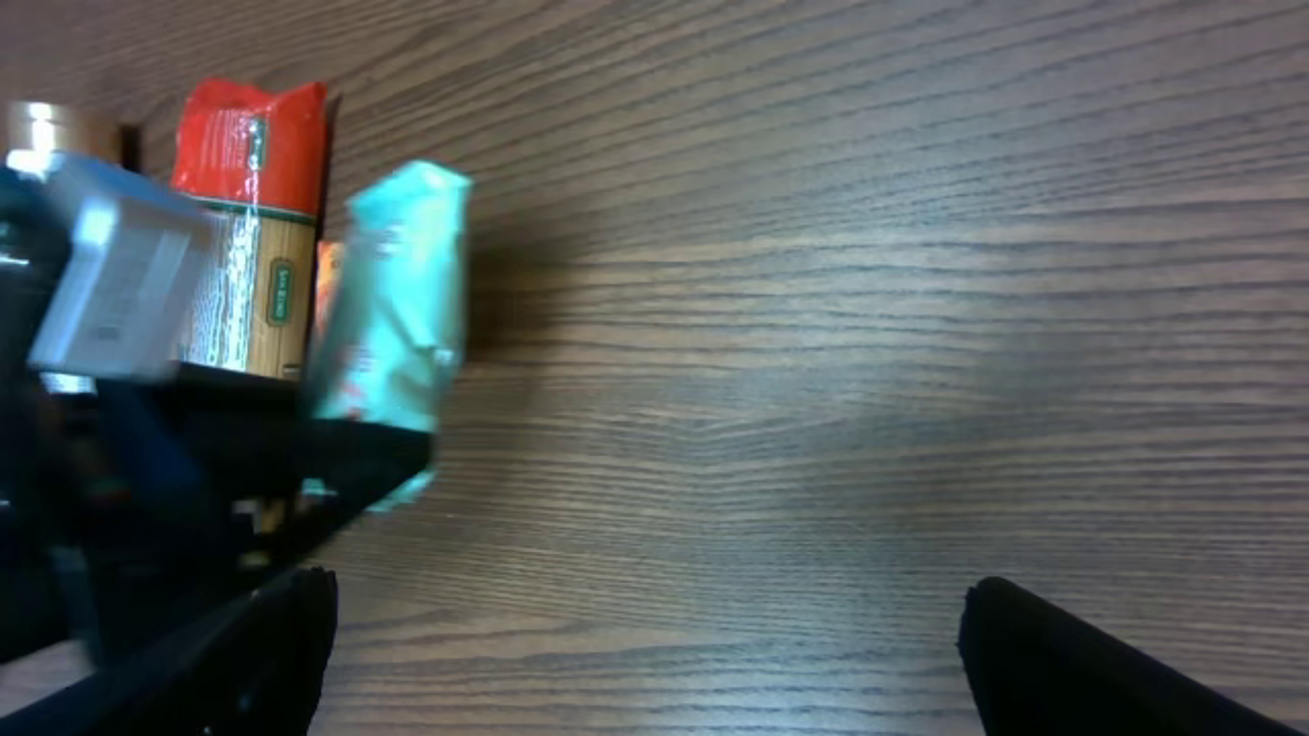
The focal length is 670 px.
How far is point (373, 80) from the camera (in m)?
0.33
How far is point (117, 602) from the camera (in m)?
0.16
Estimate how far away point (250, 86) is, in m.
0.36
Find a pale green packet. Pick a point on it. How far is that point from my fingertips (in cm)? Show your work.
Where the fingertips would meet: at (647, 608), depth ≈ 9.5 cm
Pale green packet: at (389, 350), depth ≈ 21.6 cm
Ahead = object depth − fingertip depth = 21.6 − 9.5 = 12.1 cm
Right of the fingertips ≈ -8.4 cm
Down from the fingertips ≈ -3.9 cm
Straight-line distance = √(ahead² + right² + down²) = √(12.1² + (-8.4)² + (-3.9)²) = 15.2 cm
